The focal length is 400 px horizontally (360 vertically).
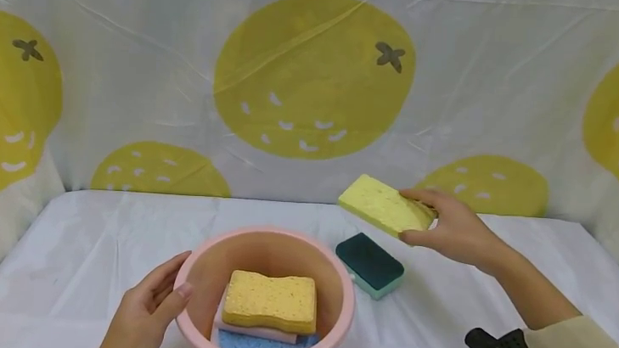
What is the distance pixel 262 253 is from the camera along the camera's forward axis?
0.541 m

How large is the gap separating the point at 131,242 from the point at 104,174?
18.3cm

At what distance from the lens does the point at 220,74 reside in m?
0.620

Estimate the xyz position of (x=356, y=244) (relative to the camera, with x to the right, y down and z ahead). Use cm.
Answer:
(7.4, 12.6, 67.2)

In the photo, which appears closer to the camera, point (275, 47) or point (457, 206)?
point (457, 206)

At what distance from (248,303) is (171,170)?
1.210ft

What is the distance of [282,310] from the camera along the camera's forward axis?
0.474 metres

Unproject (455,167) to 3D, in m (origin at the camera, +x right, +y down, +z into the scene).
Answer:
(0.266, -0.015, 0.779)

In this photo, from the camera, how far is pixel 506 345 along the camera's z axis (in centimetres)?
46.1

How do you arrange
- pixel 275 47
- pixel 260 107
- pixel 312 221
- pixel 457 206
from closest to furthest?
pixel 457 206, pixel 275 47, pixel 260 107, pixel 312 221

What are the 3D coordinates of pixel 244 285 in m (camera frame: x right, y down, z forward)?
(-0.080, 0.152, 0.498)

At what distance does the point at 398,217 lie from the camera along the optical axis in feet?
1.867

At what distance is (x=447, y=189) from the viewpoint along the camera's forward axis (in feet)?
2.612

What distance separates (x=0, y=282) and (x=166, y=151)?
1.120 ft

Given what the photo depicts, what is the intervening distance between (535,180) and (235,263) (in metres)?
0.581

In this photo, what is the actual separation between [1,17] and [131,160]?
13.11 inches

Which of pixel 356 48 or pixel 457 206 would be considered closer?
pixel 457 206

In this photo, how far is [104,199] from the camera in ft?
2.449

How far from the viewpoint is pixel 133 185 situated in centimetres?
76.6

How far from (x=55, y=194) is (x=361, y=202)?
0.587m

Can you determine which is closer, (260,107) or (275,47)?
(275,47)

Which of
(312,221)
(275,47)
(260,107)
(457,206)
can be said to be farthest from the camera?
(312,221)

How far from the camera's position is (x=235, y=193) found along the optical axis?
31.08 inches
